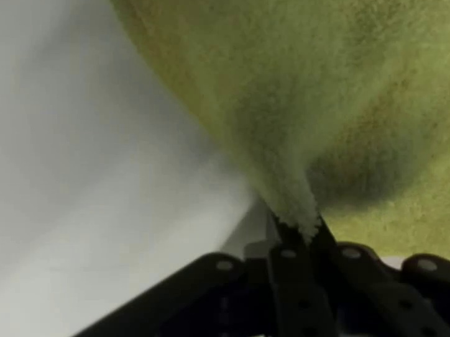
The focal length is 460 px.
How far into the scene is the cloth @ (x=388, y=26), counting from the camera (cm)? Depth: 15.2 cm.
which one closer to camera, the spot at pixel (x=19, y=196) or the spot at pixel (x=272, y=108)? The spot at pixel (x=272, y=108) is closer.
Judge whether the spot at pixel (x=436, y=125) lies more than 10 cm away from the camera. Yes.
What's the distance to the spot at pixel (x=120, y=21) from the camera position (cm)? 16.1 cm or so.
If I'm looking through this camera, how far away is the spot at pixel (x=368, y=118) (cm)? Somewhere near 16.2 cm.
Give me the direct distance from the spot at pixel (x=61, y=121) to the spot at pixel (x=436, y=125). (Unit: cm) 13.8 cm
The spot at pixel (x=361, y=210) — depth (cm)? Estimated at 16.9 cm.
